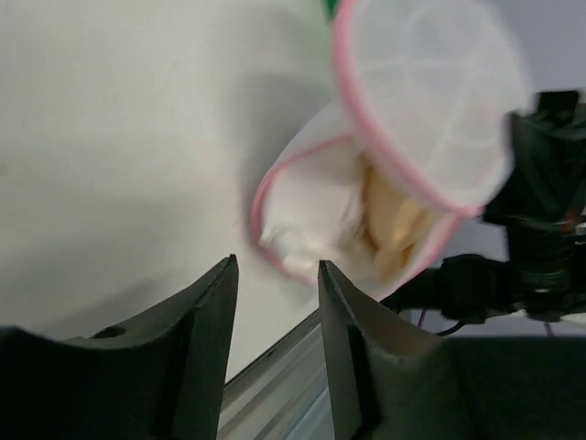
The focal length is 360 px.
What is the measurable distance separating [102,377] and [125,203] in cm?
18.0

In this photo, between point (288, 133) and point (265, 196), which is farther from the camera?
point (288, 133)

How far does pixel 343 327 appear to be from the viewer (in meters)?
0.082

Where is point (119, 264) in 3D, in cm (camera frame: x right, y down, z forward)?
(-9.9, 2.4, 20.5)

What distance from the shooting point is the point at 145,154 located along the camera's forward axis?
22.3 cm

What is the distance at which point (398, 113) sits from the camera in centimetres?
19.1

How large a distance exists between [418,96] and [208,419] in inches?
7.31

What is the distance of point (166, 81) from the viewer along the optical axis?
0.240 metres

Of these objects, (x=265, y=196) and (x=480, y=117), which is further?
(x=265, y=196)

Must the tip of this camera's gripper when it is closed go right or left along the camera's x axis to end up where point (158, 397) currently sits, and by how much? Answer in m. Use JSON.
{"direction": "left", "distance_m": 0.017}

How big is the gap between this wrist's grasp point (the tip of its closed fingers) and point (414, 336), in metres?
0.085

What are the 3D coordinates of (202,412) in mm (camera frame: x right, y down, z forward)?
(-23, 48, 91)

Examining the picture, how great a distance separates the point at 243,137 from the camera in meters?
0.299

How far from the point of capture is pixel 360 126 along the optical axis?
18.6cm

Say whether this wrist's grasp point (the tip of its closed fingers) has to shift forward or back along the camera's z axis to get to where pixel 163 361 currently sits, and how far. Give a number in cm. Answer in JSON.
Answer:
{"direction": "back", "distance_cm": 8.6}

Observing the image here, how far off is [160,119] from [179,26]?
0.245 feet

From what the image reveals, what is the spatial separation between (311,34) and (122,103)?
0.274 meters

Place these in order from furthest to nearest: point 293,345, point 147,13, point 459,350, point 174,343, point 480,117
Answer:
point 293,345 > point 147,13 > point 480,117 > point 174,343 > point 459,350

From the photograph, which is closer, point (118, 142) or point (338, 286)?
point (338, 286)

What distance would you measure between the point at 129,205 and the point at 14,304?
0.075 meters

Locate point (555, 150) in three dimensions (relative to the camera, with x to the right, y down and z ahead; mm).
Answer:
(178, -48, 239)

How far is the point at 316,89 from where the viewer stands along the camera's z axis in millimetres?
408

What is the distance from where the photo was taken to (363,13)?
188mm

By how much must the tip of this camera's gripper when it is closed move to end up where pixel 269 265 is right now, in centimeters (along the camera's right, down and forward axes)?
(-1.3, 2.0, 16.6)

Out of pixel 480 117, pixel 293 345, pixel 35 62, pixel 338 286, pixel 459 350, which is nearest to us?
pixel 459 350

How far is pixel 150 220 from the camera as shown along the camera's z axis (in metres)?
0.223
